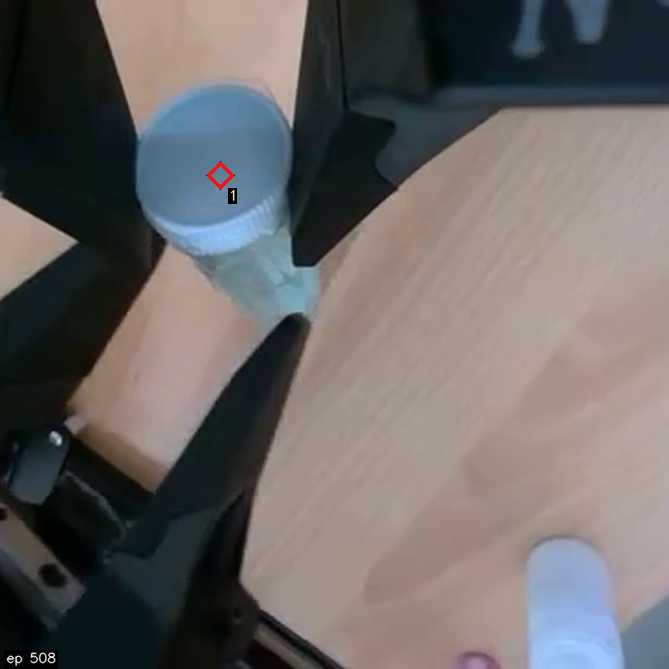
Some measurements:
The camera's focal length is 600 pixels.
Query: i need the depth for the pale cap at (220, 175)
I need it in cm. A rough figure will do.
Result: 9 cm
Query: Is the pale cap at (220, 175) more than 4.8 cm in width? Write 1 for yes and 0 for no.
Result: 0
